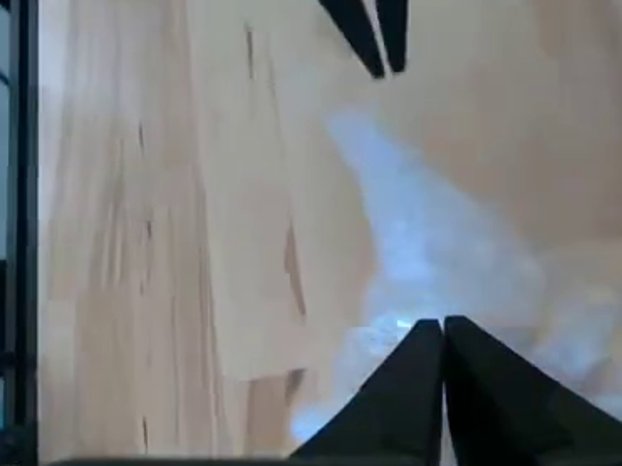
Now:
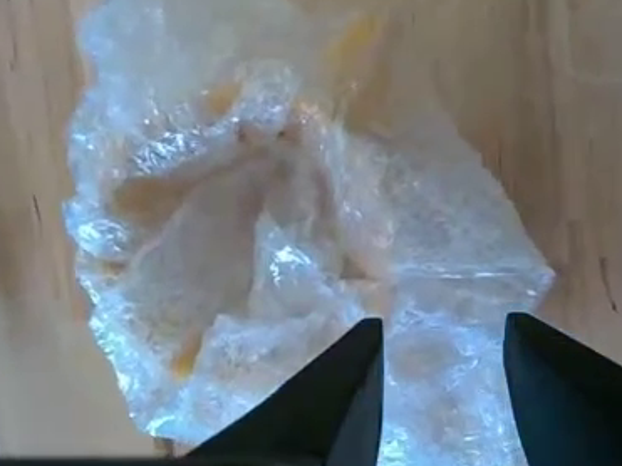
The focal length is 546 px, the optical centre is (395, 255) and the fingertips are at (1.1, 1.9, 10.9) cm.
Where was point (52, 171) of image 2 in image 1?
[168, 390]
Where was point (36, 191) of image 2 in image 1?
[146, 413]
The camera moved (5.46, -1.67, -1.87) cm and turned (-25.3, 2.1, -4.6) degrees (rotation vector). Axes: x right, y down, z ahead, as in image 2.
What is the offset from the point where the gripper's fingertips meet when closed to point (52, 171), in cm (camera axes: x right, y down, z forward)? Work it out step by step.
In image 1: (168, 390)
Lens distortion: small
With the camera's turn undone = (168, 390) rotated by (25.3, -2.1, 4.6) degrees = (144, 125)
Disparity in x = 144 - 52 = 92 px
Pixels from centre = 144 - 395 = -251 px
Depth = (focal length · move right - pixels from centre · move ahead) / disparity = (546 · 5.46 - (-251) · (-1.87)) / 92 = (2981.16 - 469.37) / 92 = 2511.79 / 92 = 27.3 cm
Right of the camera ≈ -17.3 cm
Down from the camera ≈ -4.2 cm
Offset = (right, down, depth) - fingertips = (-17.3, -4.2, 27.3) - (1.1, 1.9, 10.9) = (-18.4, -6.1, 16.4) cm
If I closed now, would that point be between the fingertips? no
